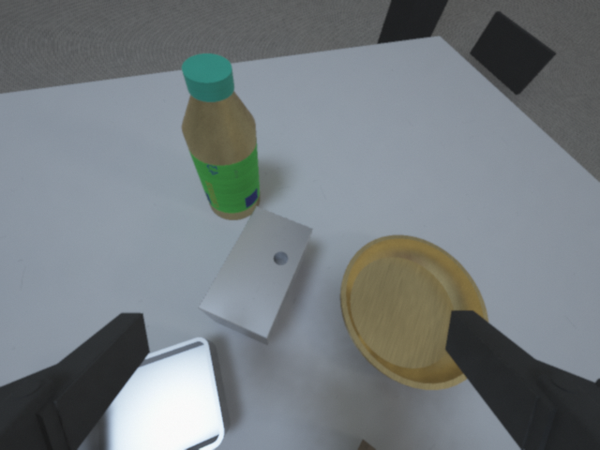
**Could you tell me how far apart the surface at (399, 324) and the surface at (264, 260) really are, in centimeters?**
Roughly 14.0 centimeters.

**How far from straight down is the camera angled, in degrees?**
Roughly 29 deg.

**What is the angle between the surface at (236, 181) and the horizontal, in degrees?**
Roughly 90 deg.

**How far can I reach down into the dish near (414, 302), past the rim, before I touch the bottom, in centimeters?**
Roughly 2.3 centimeters.

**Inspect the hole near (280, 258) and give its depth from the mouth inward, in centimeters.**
Roughly 1.4 centimeters.

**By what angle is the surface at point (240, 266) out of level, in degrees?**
Roughly 0 deg.

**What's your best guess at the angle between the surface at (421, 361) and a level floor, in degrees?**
Roughly 0 deg.

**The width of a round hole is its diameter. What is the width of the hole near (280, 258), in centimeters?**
Roughly 1.1 centimeters.

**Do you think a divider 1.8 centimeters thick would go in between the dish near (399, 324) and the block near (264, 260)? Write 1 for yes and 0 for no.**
1

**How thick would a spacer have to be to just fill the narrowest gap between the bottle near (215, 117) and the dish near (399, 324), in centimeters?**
Roughly 11.1 centimeters.

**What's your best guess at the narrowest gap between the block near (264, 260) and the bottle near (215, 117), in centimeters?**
Roughly 2.9 centimeters.

